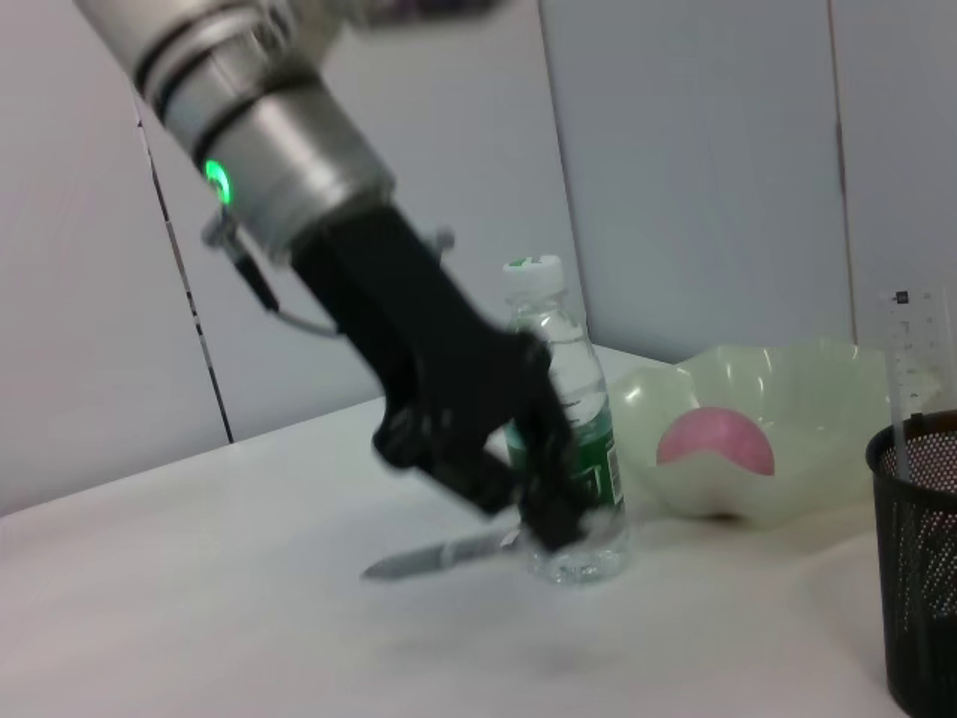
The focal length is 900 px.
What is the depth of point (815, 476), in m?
0.51
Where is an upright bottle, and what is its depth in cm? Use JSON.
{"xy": [567, 434], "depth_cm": 38.2}
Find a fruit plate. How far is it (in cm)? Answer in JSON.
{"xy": [808, 389], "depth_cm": 63.1}
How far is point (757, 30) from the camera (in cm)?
65.9
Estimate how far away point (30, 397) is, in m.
0.81
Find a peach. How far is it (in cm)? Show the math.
Location: (717, 446)
Edge pixels: (666, 433), (768, 443)
Span in pixels = √((768 - 666)² + (443 - 433)²) = 102 px
True span ≈ 5.9 cm
Distance = focal length · true span / span in pixels = 900 · 5.9 / 102 = 52.1 cm
